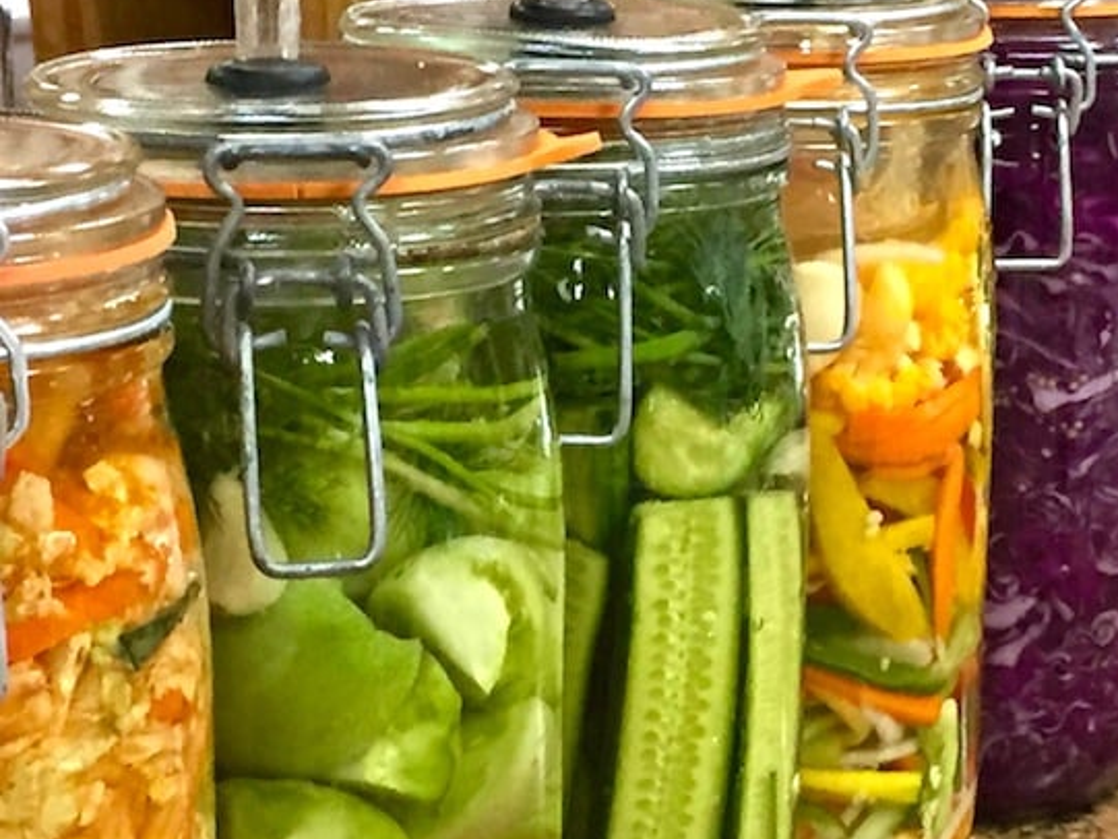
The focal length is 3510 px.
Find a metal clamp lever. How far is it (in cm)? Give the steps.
Position in the image: (344, 292)
Endpoints: (294, 143), (319, 573)
Size in pixels = sqrt((319 - 294)**2 + (573 - 143)**2) = 431 px
Physical size ~ 8.7 cm
Distance = focal length * physical size / size in pixels = 3510 * 8.7 / 431 = 70.9 cm
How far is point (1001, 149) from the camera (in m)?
0.975
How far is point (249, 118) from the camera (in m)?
0.700
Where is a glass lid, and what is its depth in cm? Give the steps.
Position in the image: (300, 108)
Endpoints: (27, 87), (515, 108)
Size in pixels = sqrt((515 - 27)**2 + (108 - 87)**2) = 488 px
Physical size ~ 10.0 cm
Distance = focal length * physical size / size in pixels = 3510 * 10.0 / 488 = 71.9 cm
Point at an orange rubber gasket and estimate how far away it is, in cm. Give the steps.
Position in the image: (404, 182)
Endpoints: (168, 195), (598, 145)
Size in pixels = sqrt((598 - 168)**2 + (195 - 145)**2) = 433 px
Physical size ~ 8.8 cm
Distance = focal length * physical size / size in pixels = 3510 * 8.8 / 433 = 71.3 cm
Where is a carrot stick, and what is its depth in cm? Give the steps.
Position in the image: (947, 544)
Endpoints: (939, 637), (955, 447)
Size in pixels = sqrt((955 - 939)**2 + (637 - 447)**2) = 191 px
Physical size ~ 5.1 cm
Distance = focal length * physical size / size in pixels = 3510 * 5.1 / 191 = 93.7 cm
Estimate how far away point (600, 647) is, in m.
0.822
